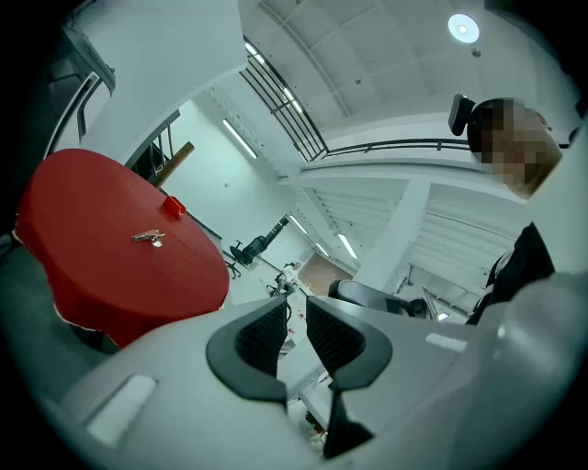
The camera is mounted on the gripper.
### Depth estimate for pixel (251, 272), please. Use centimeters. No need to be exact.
about 455 cm

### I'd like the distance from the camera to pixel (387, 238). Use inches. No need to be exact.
about 40 in

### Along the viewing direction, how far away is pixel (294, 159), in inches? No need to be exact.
about 116 in

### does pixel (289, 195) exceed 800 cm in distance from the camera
no

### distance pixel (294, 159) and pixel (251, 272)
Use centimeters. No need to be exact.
about 376 cm

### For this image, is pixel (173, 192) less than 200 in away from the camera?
yes

